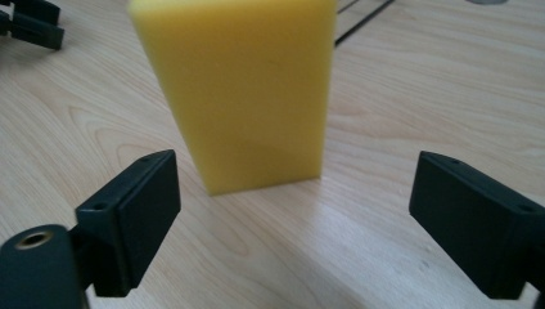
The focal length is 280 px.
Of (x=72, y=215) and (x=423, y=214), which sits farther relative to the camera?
(x=72, y=215)

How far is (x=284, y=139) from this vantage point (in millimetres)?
138

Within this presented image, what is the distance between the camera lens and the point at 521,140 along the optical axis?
179mm

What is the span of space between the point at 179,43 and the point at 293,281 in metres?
0.114

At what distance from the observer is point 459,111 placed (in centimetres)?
20.0

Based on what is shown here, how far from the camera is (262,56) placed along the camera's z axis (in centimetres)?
10.3

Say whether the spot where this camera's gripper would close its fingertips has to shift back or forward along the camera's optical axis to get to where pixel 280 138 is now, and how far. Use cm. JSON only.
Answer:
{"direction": "forward", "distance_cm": 2.4}

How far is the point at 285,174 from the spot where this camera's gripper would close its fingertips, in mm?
49

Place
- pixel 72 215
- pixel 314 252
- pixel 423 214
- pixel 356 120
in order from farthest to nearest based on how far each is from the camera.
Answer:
pixel 356 120 → pixel 72 215 → pixel 314 252 → pixel 423 214

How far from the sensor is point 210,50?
0.098 m

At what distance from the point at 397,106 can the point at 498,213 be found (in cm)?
15.7

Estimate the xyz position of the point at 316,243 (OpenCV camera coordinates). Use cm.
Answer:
(2.3, 4.7, 14.5)

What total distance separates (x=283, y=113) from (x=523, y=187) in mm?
147

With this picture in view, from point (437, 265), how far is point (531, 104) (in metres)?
0.153

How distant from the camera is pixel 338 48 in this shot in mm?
262

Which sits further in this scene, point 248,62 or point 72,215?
point 72,215

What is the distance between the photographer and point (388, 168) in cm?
17.2

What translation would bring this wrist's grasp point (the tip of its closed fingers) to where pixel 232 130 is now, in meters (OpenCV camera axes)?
(-0.027, -0.017, 0.016)

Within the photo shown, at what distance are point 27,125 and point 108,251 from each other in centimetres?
22.6

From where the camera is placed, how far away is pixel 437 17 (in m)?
0.288

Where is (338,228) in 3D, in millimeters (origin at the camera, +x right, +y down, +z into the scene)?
(36, 40, 150)

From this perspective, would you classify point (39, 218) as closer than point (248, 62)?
No

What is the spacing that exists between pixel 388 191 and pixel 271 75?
0.331ft

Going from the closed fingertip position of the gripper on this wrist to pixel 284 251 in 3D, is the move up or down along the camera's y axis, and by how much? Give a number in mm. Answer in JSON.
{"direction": "down", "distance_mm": 44}

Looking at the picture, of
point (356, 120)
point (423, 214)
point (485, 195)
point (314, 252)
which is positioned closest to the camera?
point (485, 195)

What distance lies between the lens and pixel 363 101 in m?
0.213

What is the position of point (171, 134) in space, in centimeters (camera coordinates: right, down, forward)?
(-7.3, -1.4, 20.4)
